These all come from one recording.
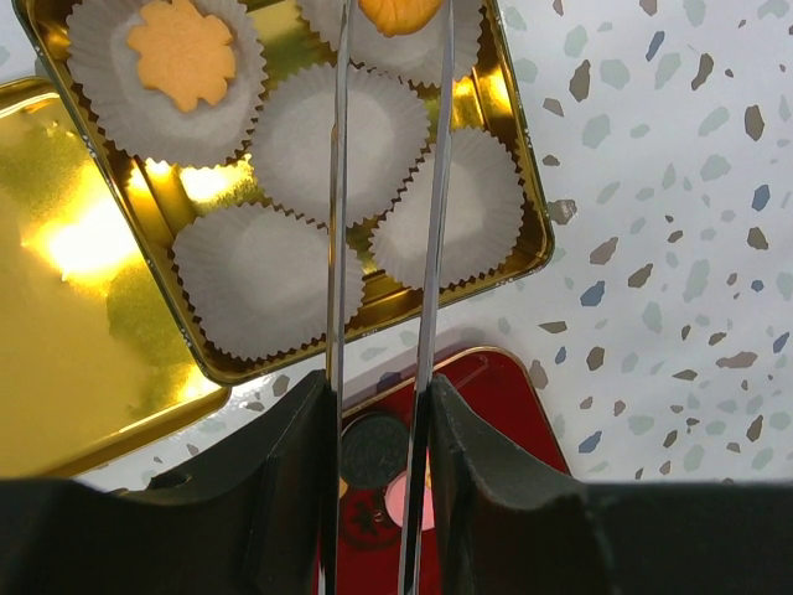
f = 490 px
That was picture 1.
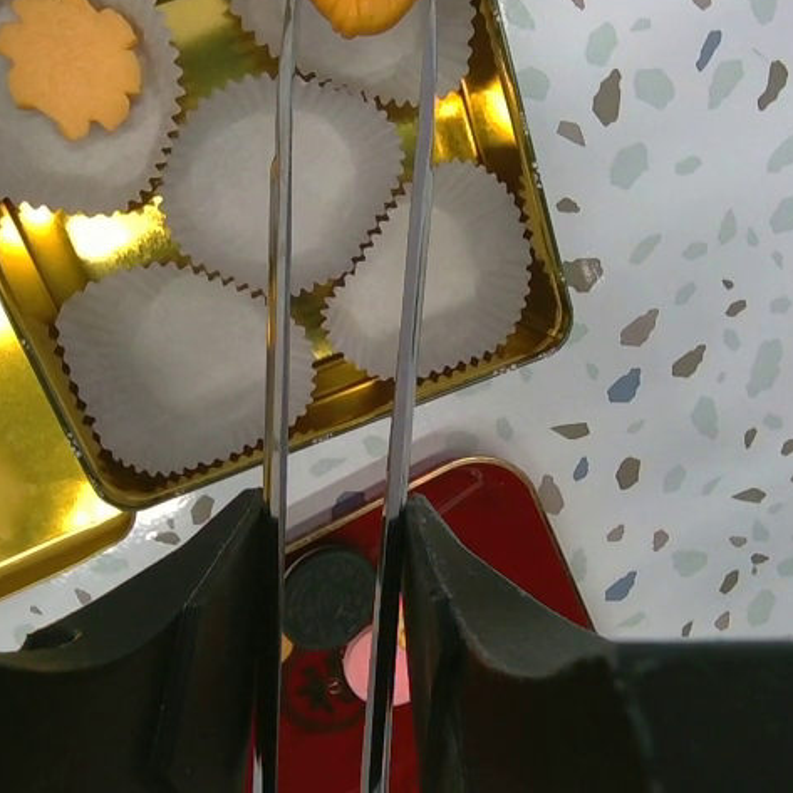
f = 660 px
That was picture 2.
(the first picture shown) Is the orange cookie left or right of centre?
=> left
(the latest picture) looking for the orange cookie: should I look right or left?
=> left
